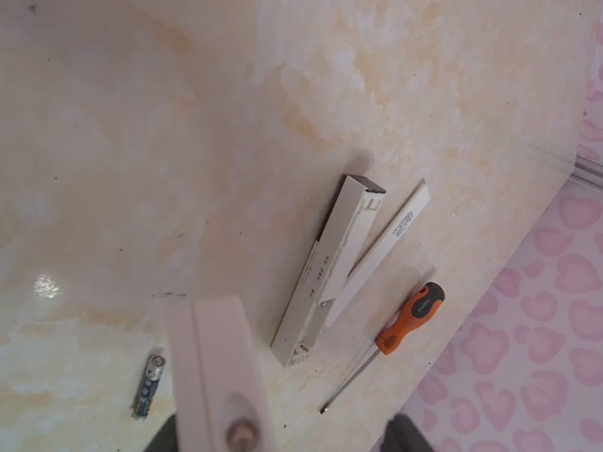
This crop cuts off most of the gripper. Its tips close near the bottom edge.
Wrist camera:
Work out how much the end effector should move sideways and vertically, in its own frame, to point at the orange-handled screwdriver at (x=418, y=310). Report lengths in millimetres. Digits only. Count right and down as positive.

(162, 225)

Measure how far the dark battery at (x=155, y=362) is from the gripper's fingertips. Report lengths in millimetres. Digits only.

171

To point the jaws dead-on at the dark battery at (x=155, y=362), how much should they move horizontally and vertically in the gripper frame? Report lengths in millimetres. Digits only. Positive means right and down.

(-76, 98)

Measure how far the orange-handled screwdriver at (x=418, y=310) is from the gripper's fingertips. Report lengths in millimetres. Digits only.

417

